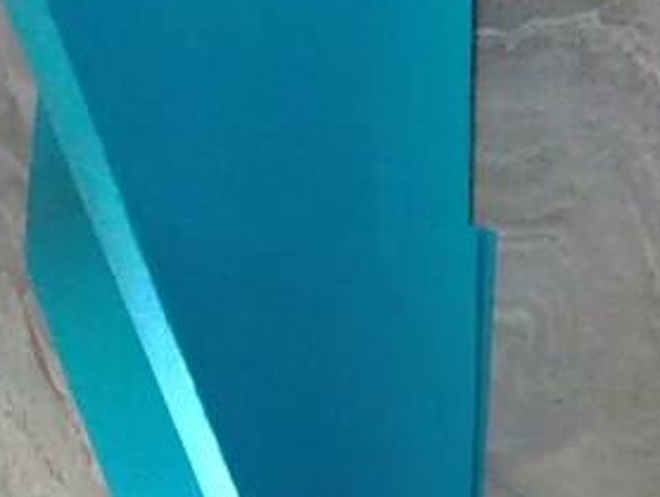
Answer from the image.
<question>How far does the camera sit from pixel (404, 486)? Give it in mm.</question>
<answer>The z-distance from the camera to pixel (404, 486) is 87 millimetres.</answer>
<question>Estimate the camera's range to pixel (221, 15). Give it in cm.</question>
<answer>In camera coordinates, pixel (221, 15) has a depth of 9.2 centimetres.</answer>
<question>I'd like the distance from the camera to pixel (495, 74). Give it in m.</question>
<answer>The range from the camera to pixel (495, 74) is 0.094 metres.</answer>
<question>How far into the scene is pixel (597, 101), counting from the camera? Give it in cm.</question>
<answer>Relative to the camera, pixel (597, 101) sits at a depth of 8.4 centimetres.</answer>
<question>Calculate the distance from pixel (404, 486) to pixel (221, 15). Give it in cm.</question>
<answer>The distance separating pixel (404, 486) and pixel (221, 15) is roughly 4.9 centimetres.</answer>
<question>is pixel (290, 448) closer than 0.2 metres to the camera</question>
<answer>Yes.</answer>
